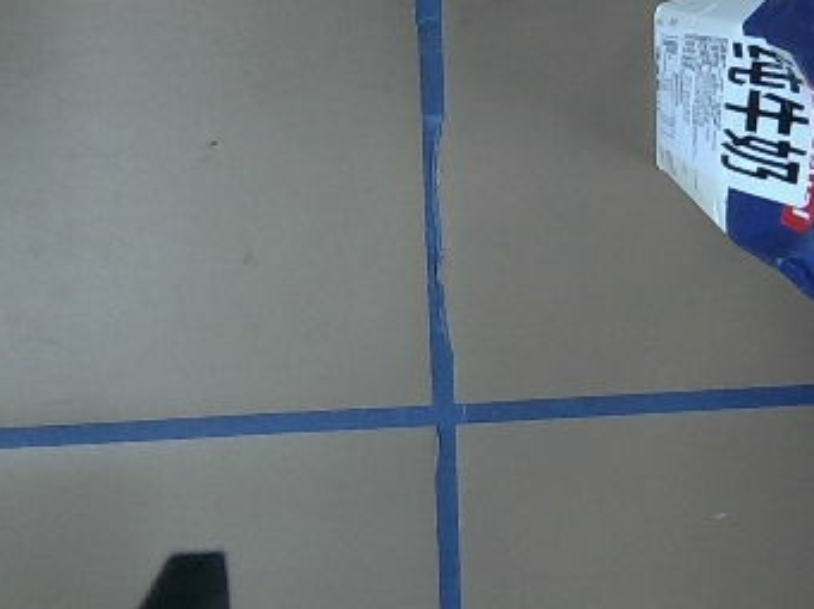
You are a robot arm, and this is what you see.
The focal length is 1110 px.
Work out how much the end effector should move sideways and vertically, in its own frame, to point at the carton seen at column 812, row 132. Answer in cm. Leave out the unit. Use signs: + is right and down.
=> 9, -5
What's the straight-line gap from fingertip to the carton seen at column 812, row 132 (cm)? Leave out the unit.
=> 20
